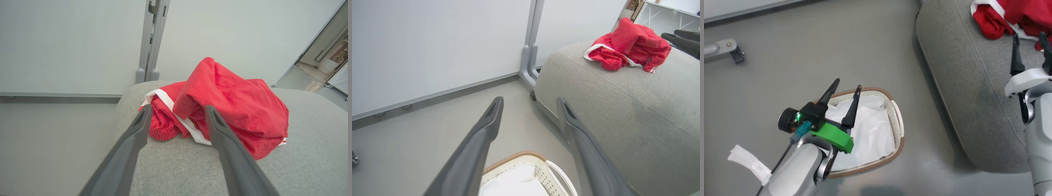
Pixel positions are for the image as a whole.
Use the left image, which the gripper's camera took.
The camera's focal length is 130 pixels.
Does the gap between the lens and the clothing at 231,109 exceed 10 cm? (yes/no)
Yes
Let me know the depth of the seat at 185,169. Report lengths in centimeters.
19.9 cm
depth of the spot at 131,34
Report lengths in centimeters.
51.2 cm
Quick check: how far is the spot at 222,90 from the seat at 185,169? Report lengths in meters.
0.131 m
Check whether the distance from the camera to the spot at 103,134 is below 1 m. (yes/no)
Yes
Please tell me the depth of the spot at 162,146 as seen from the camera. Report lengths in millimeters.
224 mm
